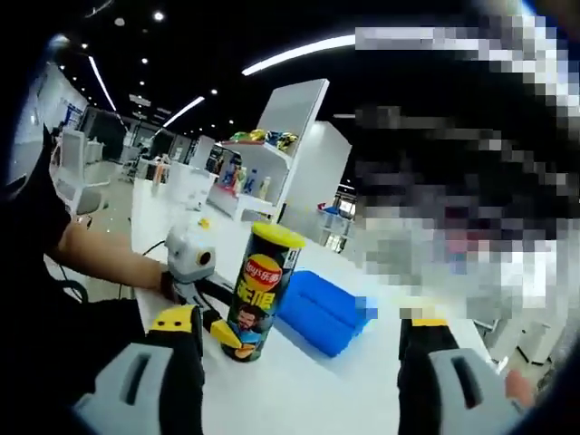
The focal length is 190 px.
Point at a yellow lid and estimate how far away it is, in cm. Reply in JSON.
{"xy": [275, 233], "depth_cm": 21.3}
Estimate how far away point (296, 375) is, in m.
0.228
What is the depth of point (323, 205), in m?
3.203
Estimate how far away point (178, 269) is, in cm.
23.9
